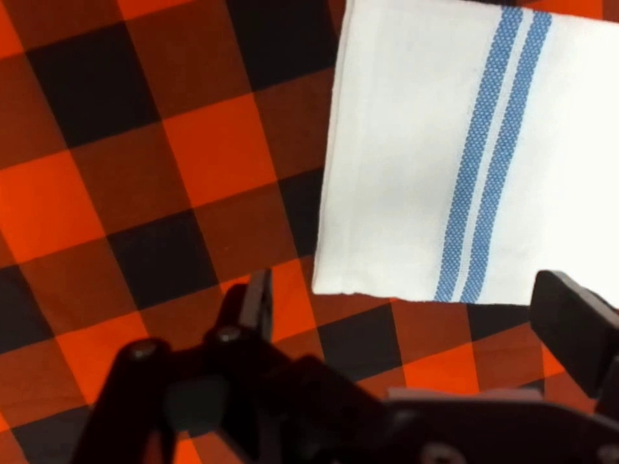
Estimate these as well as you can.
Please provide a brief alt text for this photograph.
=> A white cloth with blue stripes lies on a checked fabric beneath a robotic gripper.
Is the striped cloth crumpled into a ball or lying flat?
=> Lying flat
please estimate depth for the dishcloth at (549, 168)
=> 9.2 inches
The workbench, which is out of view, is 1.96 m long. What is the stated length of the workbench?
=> 1.96 m
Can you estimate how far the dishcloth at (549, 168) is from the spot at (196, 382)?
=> 8.0 inches
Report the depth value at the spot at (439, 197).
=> 9.0 inches
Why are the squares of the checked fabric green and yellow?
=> The squares of the checked fabric are not green and yellow; they are black, orange-red and a dark brownish red.
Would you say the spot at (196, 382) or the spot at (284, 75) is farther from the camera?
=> the spot at (284, 75)
